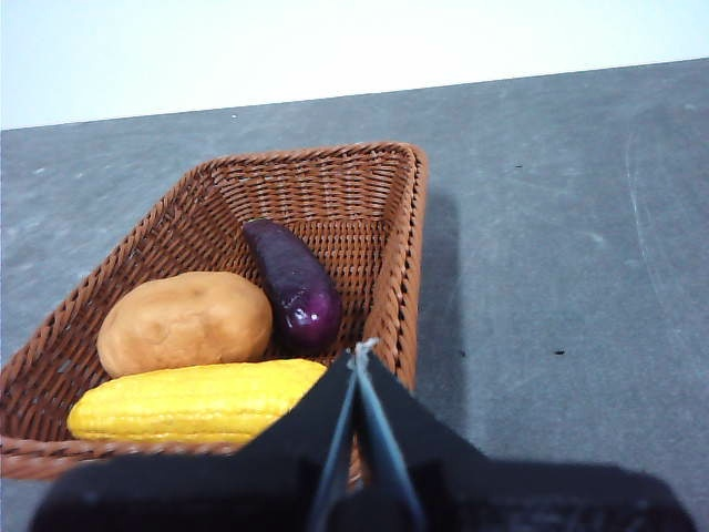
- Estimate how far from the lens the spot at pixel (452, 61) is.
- 66.9 centimeters
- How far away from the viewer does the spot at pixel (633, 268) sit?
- 32.8 centimeters
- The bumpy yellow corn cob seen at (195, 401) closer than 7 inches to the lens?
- no
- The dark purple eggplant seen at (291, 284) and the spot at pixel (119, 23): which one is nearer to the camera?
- the dark purple eggplant seen at (291, 284)
